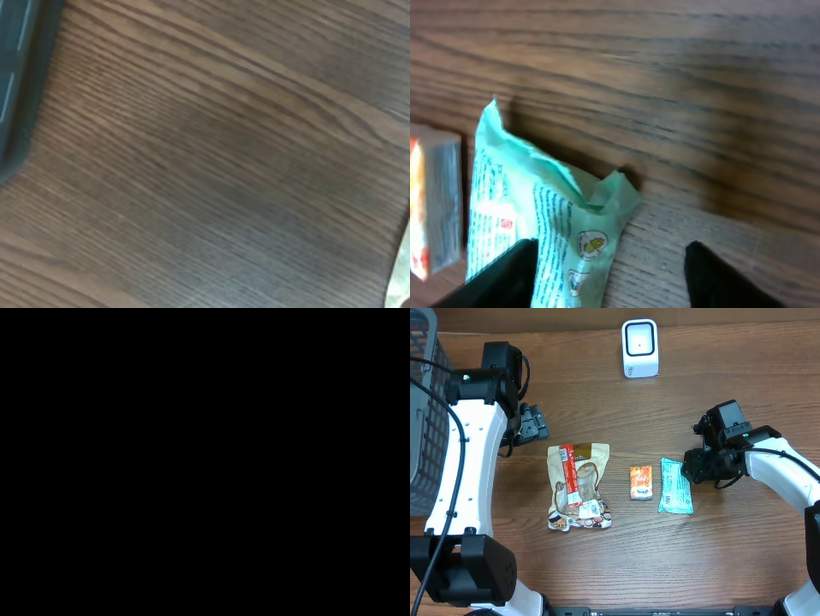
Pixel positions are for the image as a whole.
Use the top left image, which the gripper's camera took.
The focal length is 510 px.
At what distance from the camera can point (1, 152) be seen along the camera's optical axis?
282mm

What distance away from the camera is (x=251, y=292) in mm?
288

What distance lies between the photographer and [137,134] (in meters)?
0.298

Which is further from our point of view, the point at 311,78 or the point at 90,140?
the point at 90,140

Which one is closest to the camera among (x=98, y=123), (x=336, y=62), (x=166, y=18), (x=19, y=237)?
(x=336, y=62)

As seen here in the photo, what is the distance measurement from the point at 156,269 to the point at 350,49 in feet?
0.544

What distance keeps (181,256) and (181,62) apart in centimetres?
10.9

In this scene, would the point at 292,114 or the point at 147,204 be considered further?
the point at 147,204

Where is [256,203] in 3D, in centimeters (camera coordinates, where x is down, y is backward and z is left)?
(2.7, -28.0, -2.9)

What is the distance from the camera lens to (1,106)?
26.5 centimetres

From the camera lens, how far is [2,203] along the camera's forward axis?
33.5cm

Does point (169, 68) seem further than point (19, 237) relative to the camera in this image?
No

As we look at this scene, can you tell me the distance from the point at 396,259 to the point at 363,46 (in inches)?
4.38

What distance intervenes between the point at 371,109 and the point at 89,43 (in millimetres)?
158

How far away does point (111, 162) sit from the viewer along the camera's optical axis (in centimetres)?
30.6

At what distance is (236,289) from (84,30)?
16.7cm

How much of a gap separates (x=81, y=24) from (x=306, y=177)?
149mm

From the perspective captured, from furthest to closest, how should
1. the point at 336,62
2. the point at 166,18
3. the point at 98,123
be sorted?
the point at 98,123 > the point at 166,18 > the point at 336,62

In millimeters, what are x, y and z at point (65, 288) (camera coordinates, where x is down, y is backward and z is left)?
(85, -329, 86)

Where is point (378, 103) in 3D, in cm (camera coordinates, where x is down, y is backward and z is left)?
(-2.6, -25.3, -8.7)

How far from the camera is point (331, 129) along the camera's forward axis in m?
0.262

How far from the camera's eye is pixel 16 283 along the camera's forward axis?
1.119 feet

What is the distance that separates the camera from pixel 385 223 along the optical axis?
25.8 cm
